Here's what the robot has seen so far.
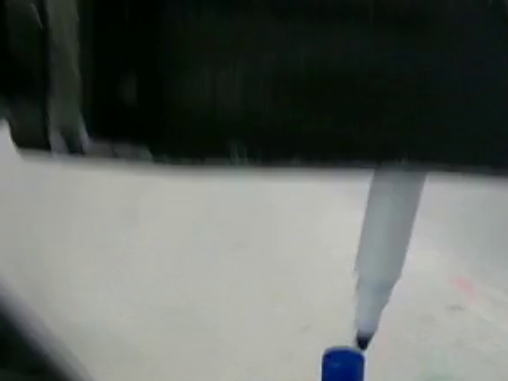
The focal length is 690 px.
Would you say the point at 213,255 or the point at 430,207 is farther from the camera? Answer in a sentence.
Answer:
Checking the point at 213,255 against the point at 430,207, the farther from the camera turns out to be the point at 213,255.
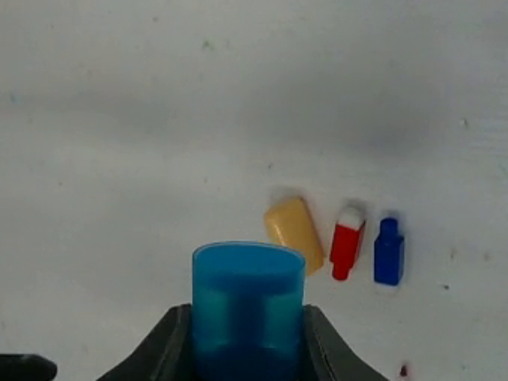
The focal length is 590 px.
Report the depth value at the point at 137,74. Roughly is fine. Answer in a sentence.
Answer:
In this image, the depth of the point at 137,74 is roughly 329 millimeters.
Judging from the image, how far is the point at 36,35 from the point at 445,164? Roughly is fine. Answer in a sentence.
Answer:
Between the point at 36,35 and the point at 445,164, the distance is 246 millimeters.
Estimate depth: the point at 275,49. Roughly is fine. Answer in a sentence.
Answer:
The image puts the point at 275,49 at a depth of 284 millimeters.
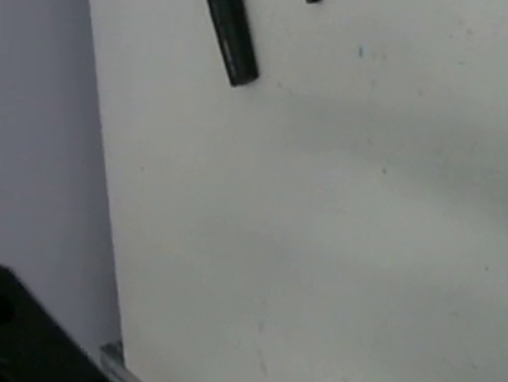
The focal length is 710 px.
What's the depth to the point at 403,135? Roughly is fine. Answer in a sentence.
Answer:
The point at 403,135 sits 361 millimeters from the camera.
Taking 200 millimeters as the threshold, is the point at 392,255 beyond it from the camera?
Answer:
yep
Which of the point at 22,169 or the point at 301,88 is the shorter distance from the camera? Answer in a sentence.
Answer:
In the comparison between the point at 22,169 and the point at 301,88, the closer to the camera is the point at 301,88.
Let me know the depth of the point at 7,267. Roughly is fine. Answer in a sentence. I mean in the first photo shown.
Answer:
Looking through the camera, the point at 7,267 is about 543 millimeters away.
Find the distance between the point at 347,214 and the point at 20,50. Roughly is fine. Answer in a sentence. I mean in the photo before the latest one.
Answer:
The segment joining the point at 347,214 and the point at 20,50 has a length of 226 millimeters.
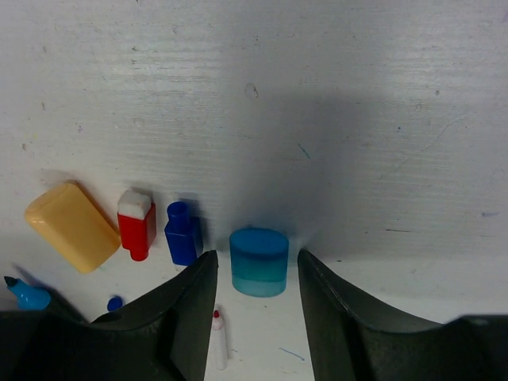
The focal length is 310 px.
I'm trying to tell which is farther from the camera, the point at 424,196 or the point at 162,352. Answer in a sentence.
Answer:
Of the pair the point at 424,196 and the point at 162,352, the one farther out is the point at 424,196.
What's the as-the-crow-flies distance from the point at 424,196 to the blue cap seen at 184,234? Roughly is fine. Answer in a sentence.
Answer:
In the real scene, the point at 424,196 and the blue cap seen at 184,234 are separated by 97 millimeters, point to point.
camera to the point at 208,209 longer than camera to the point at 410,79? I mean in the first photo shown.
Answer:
yep
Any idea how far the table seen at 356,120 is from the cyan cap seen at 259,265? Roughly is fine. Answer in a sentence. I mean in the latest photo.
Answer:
The straight-line distance between the table seen at 356,120 and the cyan cap seen at 259,265 is 73 millimeters.
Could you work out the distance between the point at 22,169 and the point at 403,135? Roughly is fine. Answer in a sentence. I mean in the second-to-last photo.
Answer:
The straight-line distance between the point at 22,169 and the point at 403,135 is 454 millimeters.
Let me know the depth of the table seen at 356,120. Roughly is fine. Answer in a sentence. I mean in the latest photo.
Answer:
Measured from the camera, the table seen at 356,120 is 100 millimeters away.
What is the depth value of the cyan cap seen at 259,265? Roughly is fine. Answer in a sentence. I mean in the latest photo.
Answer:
From the lens, the cyan cap seen at 259,265 is about 136 millimeters away.
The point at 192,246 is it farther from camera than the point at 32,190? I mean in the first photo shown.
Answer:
nope
